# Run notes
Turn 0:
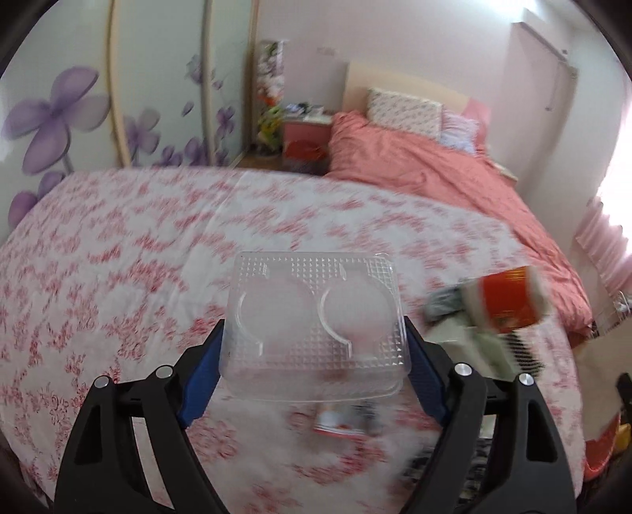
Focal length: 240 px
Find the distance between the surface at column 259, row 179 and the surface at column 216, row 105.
~59.4 inches
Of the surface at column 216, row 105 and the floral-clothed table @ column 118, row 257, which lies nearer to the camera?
Should be the floral-clothed table @ column 118, row 257.
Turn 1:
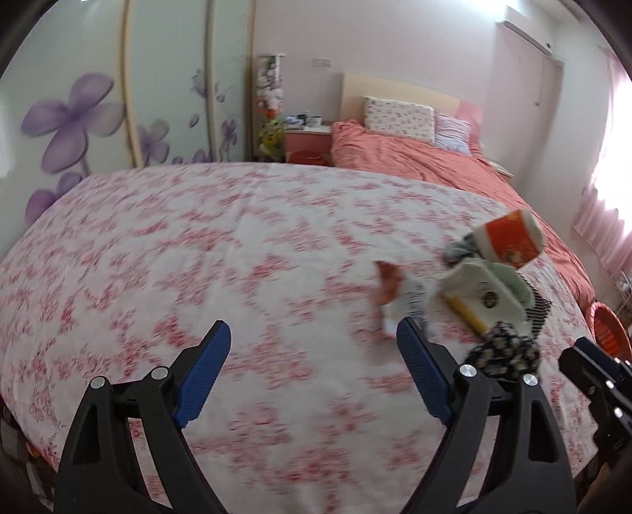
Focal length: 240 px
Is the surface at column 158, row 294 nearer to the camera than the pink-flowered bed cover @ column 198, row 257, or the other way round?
Should be the surface at column 158, row 294.
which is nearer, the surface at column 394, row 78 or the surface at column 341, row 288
It looks like the surface at column 341, row 288 is nearer.
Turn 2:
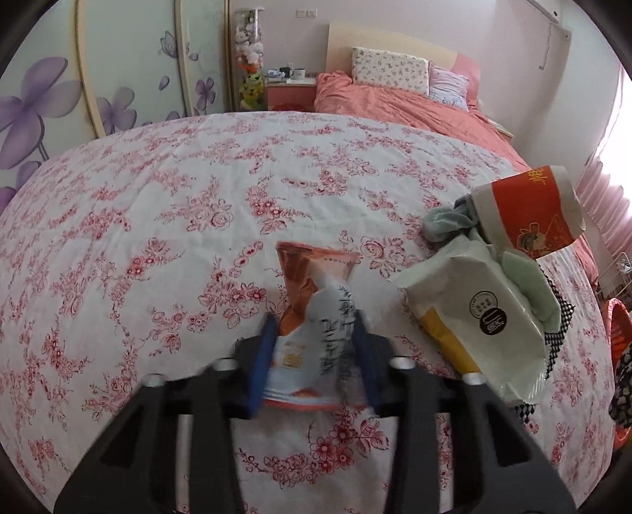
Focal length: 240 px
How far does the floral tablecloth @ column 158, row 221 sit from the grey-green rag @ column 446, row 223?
Just about 9.0 inches.
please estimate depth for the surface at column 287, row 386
It's about 3.7 inches away.
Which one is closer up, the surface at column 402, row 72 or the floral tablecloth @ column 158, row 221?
The nearer one is the floral tablecloth @ column 158, row 221.
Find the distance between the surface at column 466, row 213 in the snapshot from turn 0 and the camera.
16.2 inches from the camera.
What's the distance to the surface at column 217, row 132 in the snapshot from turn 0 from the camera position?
Around 60.6 inches.
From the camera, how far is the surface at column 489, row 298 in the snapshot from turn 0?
7.4 inches from the camera.
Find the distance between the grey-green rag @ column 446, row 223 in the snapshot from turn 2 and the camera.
Close to 6.3 inches.
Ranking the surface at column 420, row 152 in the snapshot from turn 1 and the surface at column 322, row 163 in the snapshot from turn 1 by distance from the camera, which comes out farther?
The surface at column 322, row 163 in the snapshot from turn 1 is farther.
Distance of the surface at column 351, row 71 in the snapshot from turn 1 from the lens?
It's about 70.3 inches away.
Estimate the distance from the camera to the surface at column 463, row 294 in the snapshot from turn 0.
I'd say 8.3 inches.
